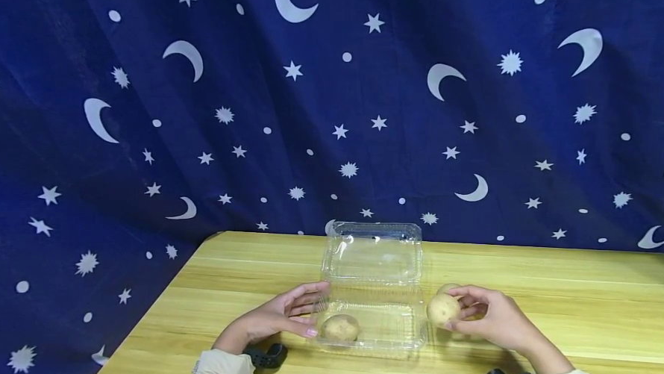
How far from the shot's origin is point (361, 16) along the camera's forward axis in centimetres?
52.7

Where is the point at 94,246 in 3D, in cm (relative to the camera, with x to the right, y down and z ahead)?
(-32.2, 9.1, 48.4)

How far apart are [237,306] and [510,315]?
0.452 m

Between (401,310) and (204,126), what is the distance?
0.511 metres

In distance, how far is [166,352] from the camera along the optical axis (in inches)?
20.76

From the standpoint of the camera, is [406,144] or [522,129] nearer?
[522,129]

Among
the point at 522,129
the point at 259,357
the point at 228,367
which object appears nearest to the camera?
the point at 228,367

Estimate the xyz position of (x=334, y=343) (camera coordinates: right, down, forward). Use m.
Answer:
(0.003, 0.264, 0.502)

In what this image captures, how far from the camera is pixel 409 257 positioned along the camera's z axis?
1.996 feet

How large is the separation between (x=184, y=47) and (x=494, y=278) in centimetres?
68.6

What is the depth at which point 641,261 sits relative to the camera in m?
0.615

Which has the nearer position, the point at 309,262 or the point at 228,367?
the point at 228,367

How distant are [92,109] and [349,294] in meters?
0.481

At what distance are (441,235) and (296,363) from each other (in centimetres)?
41.1

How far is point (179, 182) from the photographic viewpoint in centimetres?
67.6

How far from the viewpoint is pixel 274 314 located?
0.496 meters

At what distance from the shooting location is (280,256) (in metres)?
0.727

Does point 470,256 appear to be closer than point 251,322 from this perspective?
No

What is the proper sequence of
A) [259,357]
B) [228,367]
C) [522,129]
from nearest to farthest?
[228,367] → [259,357] → [522,129]

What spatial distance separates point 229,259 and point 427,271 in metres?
0.411

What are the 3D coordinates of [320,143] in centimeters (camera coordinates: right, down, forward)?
(-2.0, -8.4, 62.6)

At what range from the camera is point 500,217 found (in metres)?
0.664

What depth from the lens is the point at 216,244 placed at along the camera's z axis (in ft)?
2.529
